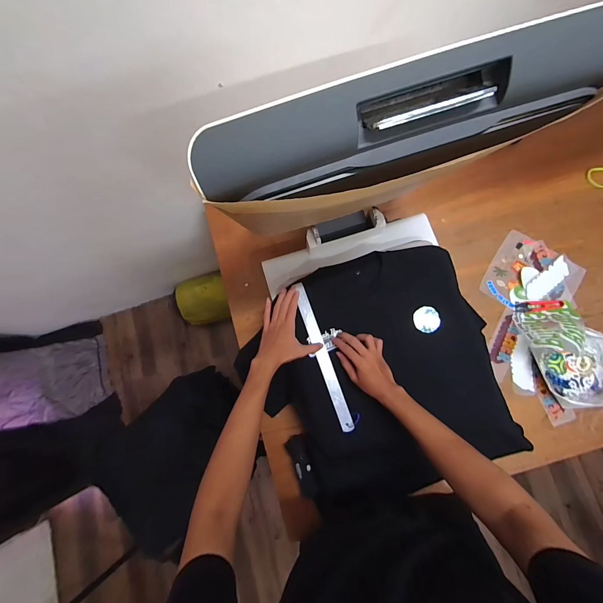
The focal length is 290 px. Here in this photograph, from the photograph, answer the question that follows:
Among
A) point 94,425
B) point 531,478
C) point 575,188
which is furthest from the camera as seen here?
point 94,425

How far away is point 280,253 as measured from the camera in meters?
0.776

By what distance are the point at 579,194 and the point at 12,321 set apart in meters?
2.207

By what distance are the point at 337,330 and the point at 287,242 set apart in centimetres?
27.7

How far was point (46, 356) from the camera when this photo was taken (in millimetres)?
1533

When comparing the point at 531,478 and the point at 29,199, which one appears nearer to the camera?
the point at 29,199

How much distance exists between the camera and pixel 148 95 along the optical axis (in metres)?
0.592

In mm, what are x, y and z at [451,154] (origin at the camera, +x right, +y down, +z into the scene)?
(136, -133, 263)

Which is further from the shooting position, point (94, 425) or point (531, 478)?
point (94, 425)

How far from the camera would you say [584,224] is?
76.9 centimetres

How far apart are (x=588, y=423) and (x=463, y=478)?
52.7 cm

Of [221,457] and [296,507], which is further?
[296,507]

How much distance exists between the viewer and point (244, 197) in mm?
262

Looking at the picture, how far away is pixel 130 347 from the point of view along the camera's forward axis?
1522 mm

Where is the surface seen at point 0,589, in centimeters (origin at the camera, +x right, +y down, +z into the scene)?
(-117.4, 112.2, 113.3)

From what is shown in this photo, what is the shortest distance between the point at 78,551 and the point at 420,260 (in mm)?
1890

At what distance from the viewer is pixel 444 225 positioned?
0.787m

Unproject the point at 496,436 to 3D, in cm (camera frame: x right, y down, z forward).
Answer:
(41.9, 28.9, 62.5)

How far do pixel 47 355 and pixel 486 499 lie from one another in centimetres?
195.4

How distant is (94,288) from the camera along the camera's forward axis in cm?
151.9

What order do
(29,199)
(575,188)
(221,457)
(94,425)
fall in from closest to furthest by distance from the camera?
(221,457) → (575,188) → (29,199) → (94,425)

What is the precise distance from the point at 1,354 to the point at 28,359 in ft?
0.349

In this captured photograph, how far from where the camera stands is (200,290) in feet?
4.543
